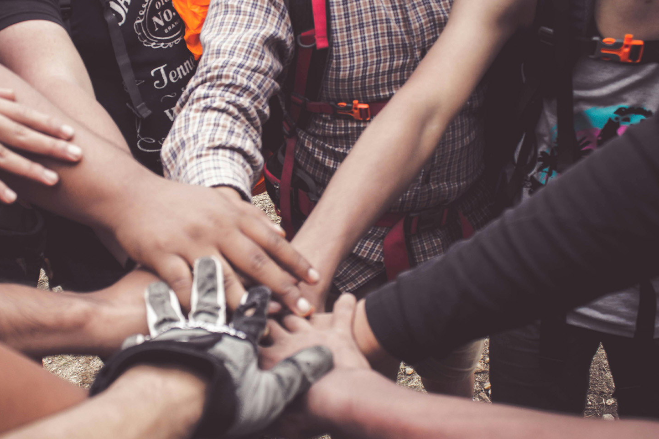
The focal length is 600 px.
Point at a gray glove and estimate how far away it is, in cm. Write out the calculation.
Position in the image: (219, 354)
Edges: (147, 318), (302, 392)
Size in pixels = sqrt((302 - 147)**2 + (392 - 318)**2) = 172 px
Actual size ~ 12.0 cm
Distance = focal length * actual size / size in pixels = 600 * 12.0 / 172 = 41.9 cm
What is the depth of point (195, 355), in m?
0.39
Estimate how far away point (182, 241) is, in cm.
52.0
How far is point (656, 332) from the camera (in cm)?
55.0
